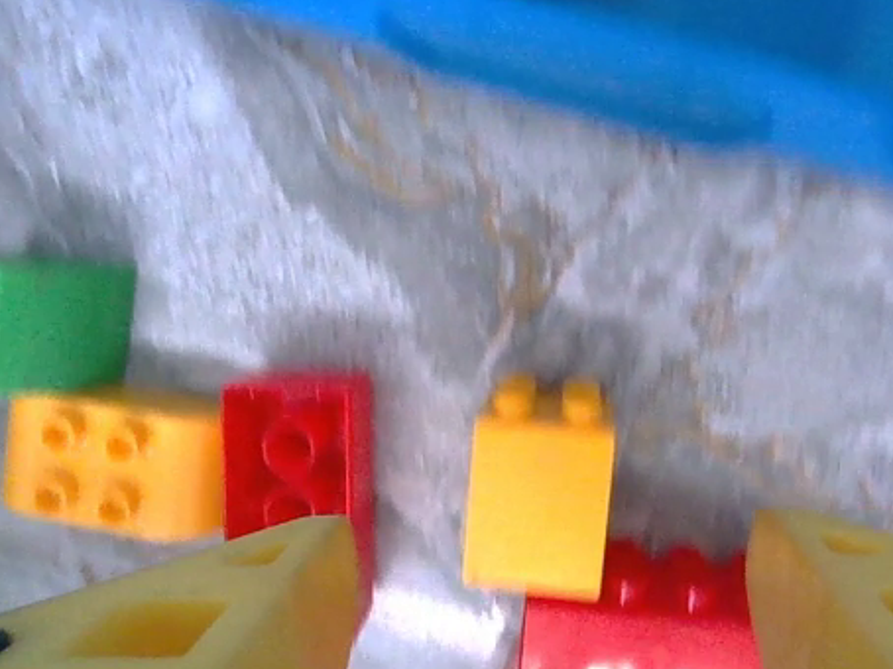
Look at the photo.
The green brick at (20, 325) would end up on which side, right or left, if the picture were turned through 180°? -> right
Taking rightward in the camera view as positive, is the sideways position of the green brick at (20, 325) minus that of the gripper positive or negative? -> negative
